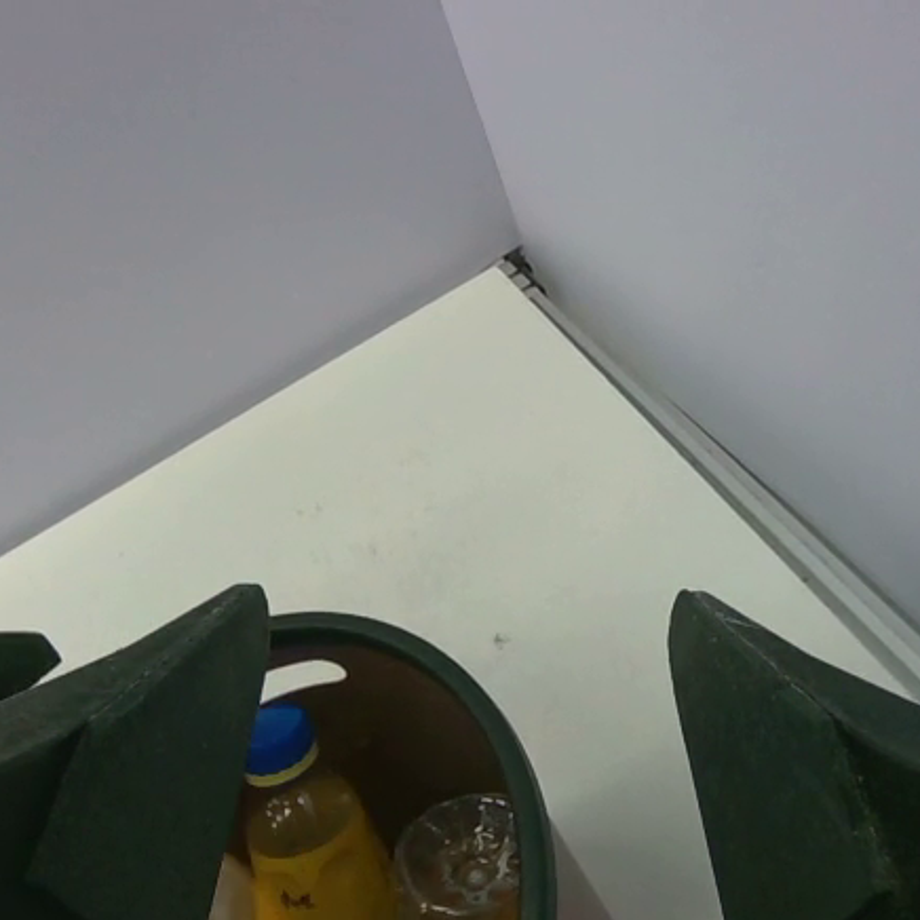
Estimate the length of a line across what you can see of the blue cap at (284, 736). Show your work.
True size: about 3.0 cm
Endpoints: (279, 783), (288, 704)
Size in pixels = sqrt((288 - 279)^2 + (783 - 704)^2) = 80 px
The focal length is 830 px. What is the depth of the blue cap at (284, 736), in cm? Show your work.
Distance = focal length * true size / size in pixels = 830 * 3.0 / 80 = 31.1 cm
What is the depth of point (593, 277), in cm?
69.5
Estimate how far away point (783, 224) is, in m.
0.43
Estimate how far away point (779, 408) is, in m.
0.54
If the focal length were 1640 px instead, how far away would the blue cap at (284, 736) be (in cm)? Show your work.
Distance = focal length * true size / size in pixels = 1640 * 3.0 / 80 = 61.5 cm
